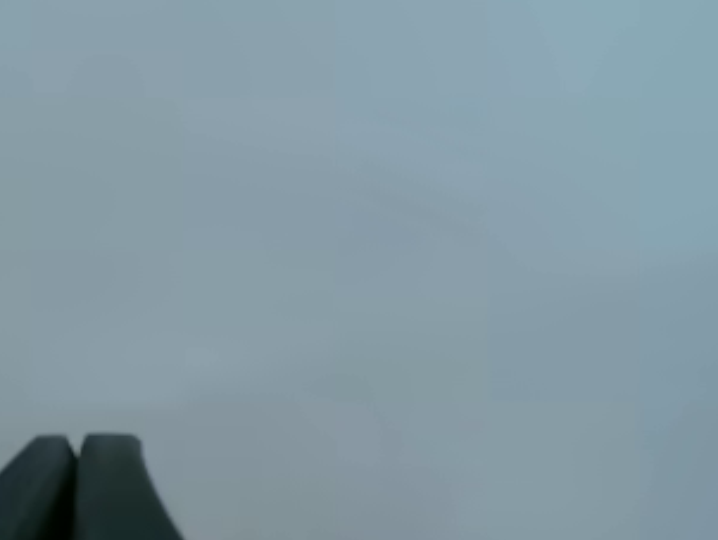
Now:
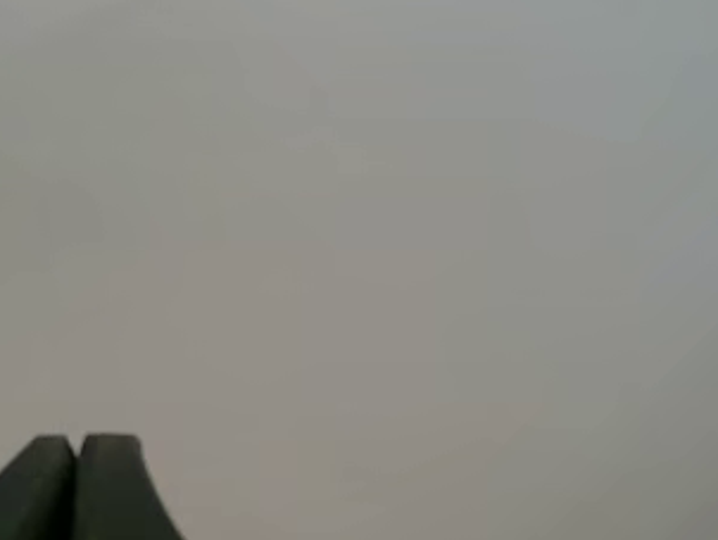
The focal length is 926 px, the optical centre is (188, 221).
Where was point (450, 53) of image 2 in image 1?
out of view
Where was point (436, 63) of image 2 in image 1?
out of view
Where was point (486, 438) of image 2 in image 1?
out of view
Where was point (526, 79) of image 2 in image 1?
out of view
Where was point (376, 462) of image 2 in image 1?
out of view
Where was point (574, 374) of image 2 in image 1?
out of view
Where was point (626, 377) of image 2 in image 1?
out of view
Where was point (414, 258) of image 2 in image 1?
out of view
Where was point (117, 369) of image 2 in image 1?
out of view
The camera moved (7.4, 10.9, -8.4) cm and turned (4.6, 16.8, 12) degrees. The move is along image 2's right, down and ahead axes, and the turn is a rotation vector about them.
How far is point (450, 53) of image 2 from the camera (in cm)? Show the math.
Match in image 1: out of view, so can't triangulate
Estimated depth: about 30.8 cm
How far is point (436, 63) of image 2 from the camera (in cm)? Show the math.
Match in image 1: out of view, so can't triangulate
Estimated depth: about 30.9 cm
